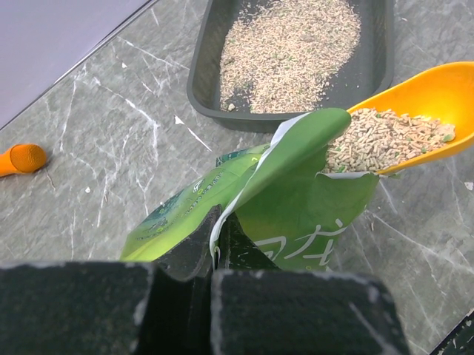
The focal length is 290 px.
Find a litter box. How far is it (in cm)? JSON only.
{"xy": [366, 75], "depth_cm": 39.8}
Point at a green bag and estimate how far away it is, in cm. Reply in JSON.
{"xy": [293, 208], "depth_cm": 16.1}
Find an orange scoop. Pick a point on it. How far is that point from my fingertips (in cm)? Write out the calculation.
Where the fingertips would meet: pixel (224, 213), depth: about 14.9 cm
Orange scoop: pixel (24, 158), depth: about 46.5 cm
Forward = object depth - fingertip depth = 46.5 - 14.9 = 31.6 cm
Right of the fingertips: about -33.8 cm
Down from the fingertips: about -5.1 cm
Distance = sqrt(forward^2 + right^2 + down^2) = sqrt(31.6^2 + (-33.8)^2 + (-5.1)^2) = 46.6 cm
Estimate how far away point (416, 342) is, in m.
0.27
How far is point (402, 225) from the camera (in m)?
0.31
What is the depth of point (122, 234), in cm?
40.4
